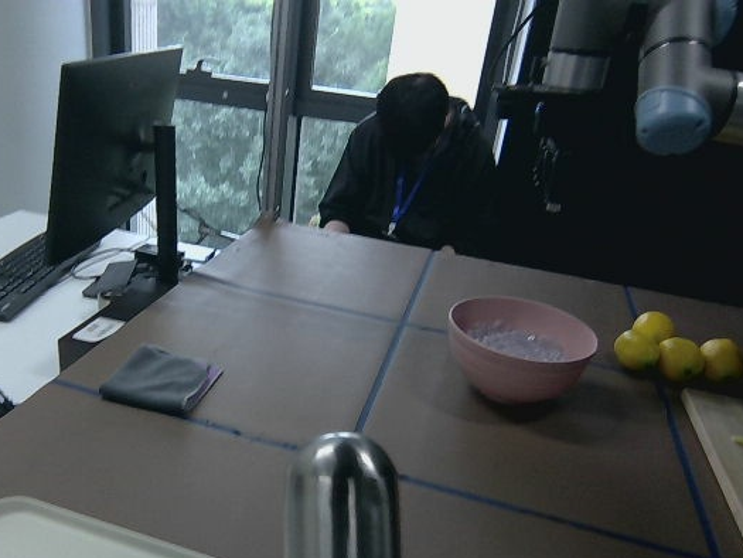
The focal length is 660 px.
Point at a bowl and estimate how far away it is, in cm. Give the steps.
Pixel: (544, 347)
Endpoints: (452, 349), (596, 349)
Size in pixels = 596 - 452 = 144 px
Actual size ≈ 19.3 cm
Distance = focal length × actual size / size in pixels = 660 × 19.3 / 144 = 88.5 cm
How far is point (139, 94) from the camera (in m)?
1.239
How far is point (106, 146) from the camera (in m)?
1.155
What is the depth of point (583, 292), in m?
1.309
